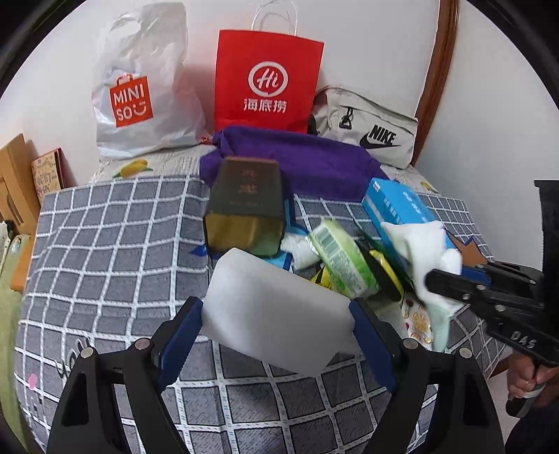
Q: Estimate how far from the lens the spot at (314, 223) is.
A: 28.8 cm
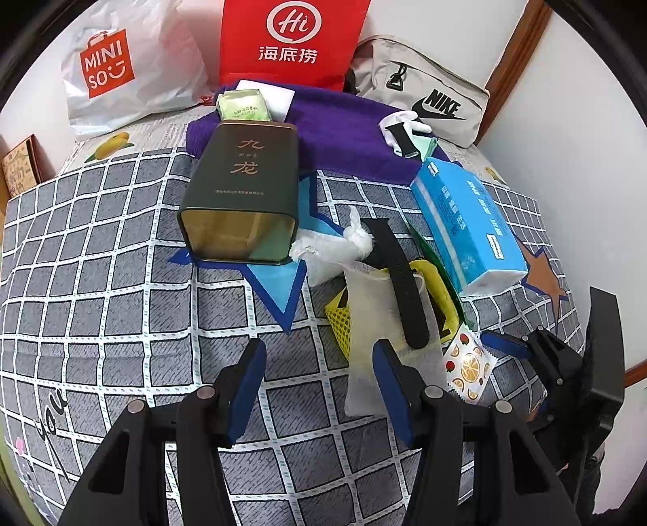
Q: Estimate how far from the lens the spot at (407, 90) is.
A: 34.4 cm
